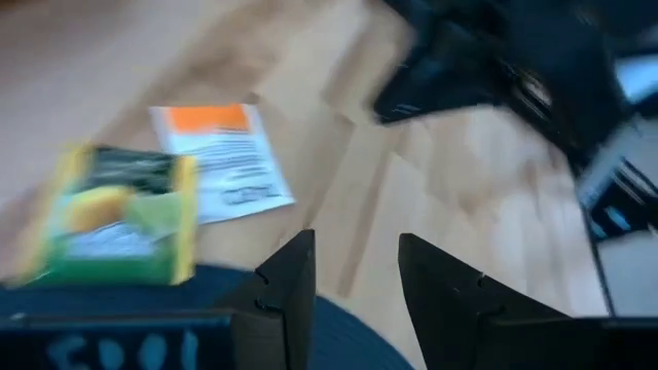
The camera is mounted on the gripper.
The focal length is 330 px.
As the crow flies, the surface at 556,24 to the surface at 291,349 is 15.9 centimeters.
As the crow flies, the surface at 600,88 to the surface at 277,97 is 20.8 centimeters.
As the crow flies, the surface at 281,182 to the surface at 280,229 is 3.4 centimeters.
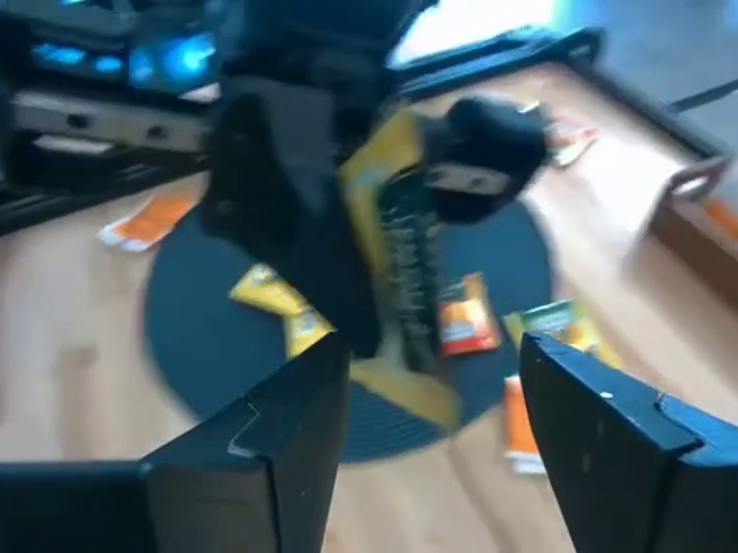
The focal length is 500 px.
As the crow flies, the surface at 726,315 to the surface at 425,349 is 40.0 centimeters.
As the crow flies, the surface at 332,54 to the surface at 100,143 is 7.8 centimeters.
As the crow flies, the surface at 423,280 to the surface at 403,226 is 1.4 centimeters.
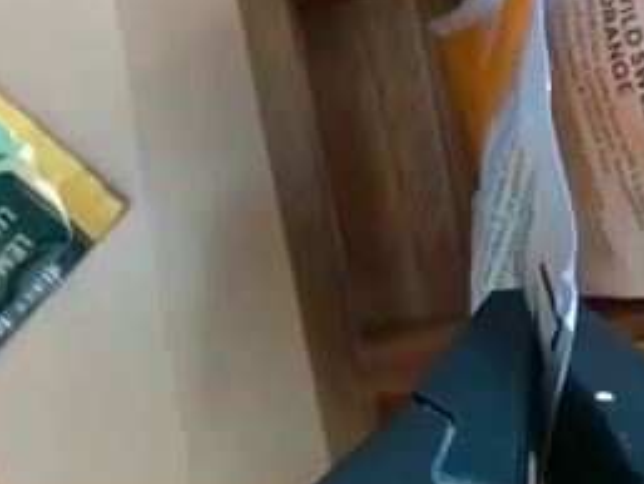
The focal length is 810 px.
As the crow flies, the surface at 572,357 to the surface at 587,116 is 6.7 centimeters.
As the crow flies, the surface at 41,136 to the surface at 159,272 is 4.0 centimeters.
As the crow flies, the surface at 524,377 to the surface at 357,46 is 12.5 centimeters.
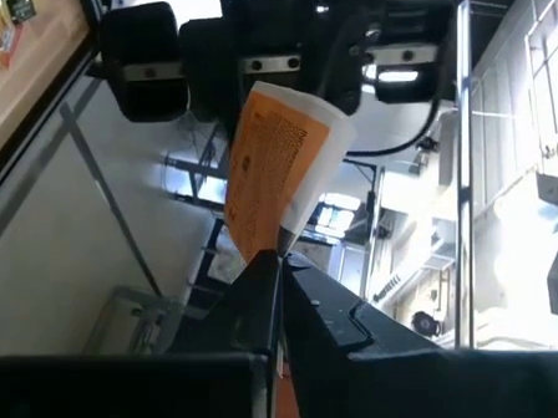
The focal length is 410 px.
As the crow flies, the surface at 13,85 to the surface at 472,188 is 416.3 centimeters.
As the crow flies, the surface at 462,125 to the surface at 52,311 is 376.3 centimeters.
As the crow flies, the surface at 359,204 to the surface at 500,76 is 204.4 centimeters.
